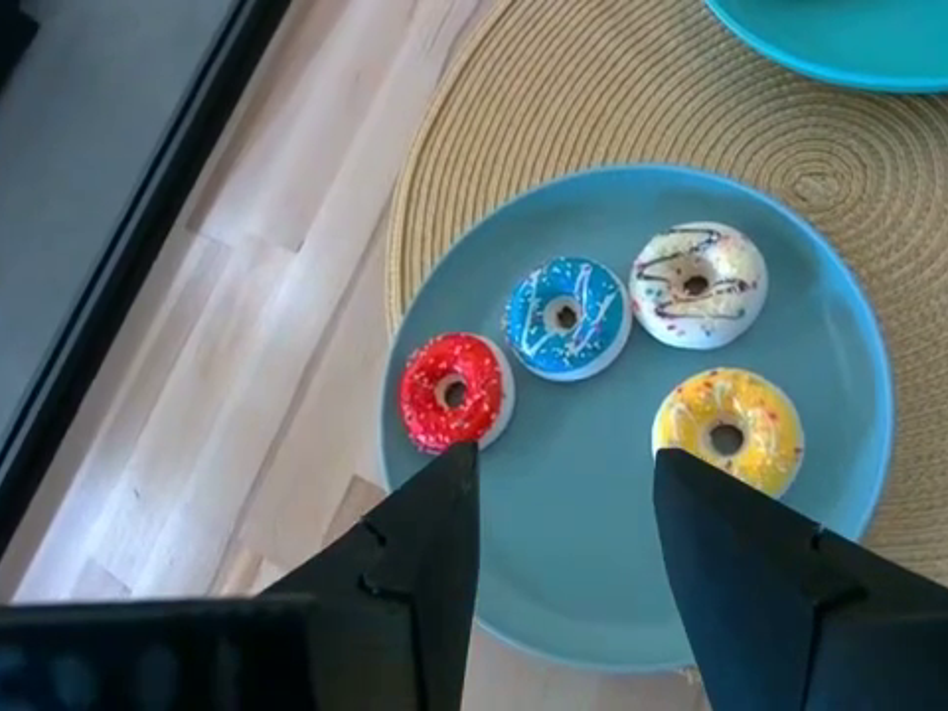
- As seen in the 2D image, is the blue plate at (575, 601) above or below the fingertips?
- below
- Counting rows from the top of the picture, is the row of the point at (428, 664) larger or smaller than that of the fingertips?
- larger
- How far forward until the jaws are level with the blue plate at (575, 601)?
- 9.3 cm
